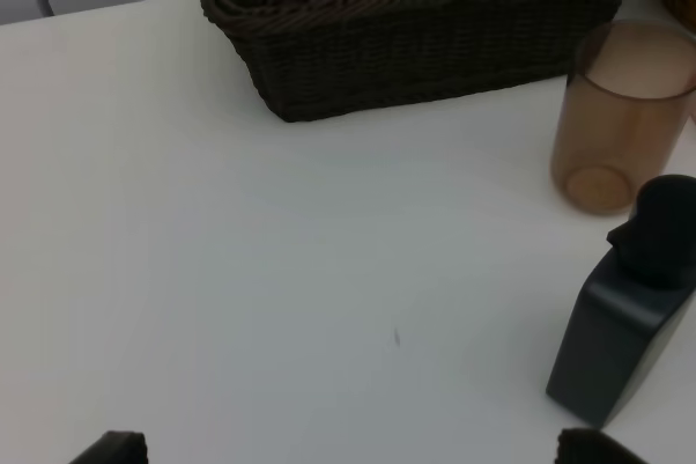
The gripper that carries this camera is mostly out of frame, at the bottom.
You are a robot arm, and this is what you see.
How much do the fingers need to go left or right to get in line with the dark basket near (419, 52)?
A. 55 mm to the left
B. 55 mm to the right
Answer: B.
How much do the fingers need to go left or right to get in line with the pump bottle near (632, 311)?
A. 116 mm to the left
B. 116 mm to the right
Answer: B.
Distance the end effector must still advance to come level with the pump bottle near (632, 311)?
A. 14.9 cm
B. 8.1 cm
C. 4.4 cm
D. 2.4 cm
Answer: A.
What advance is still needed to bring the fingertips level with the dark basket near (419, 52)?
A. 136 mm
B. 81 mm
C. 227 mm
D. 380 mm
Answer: D.
